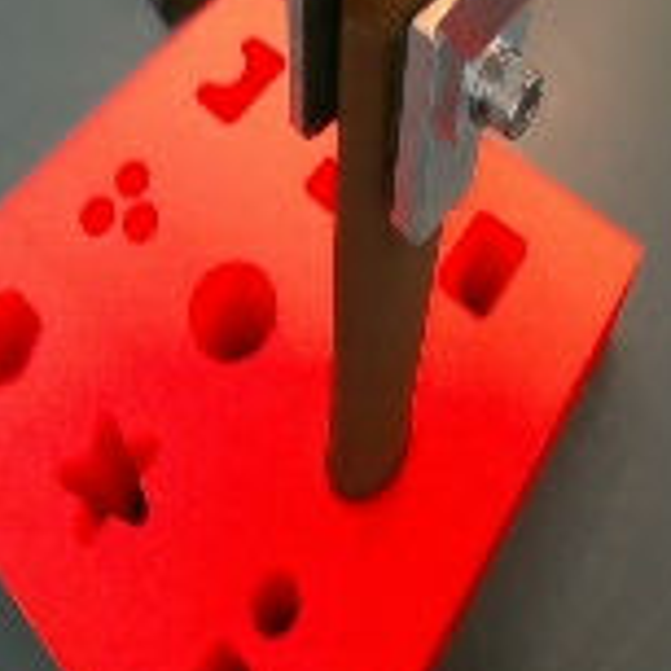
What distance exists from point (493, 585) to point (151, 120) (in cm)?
21.6

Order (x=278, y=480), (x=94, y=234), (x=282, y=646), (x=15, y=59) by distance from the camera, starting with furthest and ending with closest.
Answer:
(x=15, y=59) > (x=94, y=234) > (x=278, y=480) > (x=282, y=646)

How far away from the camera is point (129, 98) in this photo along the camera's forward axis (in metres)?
0.326

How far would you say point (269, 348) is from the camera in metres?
0.267

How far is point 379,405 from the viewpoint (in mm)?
205

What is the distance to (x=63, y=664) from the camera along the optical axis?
0.734 ft

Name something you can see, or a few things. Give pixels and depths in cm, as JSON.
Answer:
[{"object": "board", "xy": [225, 379], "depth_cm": 26.3}]

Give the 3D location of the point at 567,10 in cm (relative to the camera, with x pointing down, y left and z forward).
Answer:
(-14.9, -14.2, 41.0)

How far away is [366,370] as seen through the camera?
192 millimetres

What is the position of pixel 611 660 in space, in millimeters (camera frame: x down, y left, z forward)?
(92, -104, 264)

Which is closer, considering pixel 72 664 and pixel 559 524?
pixel 72 664

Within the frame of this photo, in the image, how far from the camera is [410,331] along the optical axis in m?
0.186

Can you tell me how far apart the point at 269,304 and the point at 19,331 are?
4.28 inches

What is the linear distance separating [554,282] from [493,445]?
0.061 m

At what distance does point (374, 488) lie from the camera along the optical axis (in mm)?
237

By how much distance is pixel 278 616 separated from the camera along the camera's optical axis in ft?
0.805

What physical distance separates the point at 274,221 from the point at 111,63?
0.604 ft

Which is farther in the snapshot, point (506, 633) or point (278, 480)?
point (506, 633)
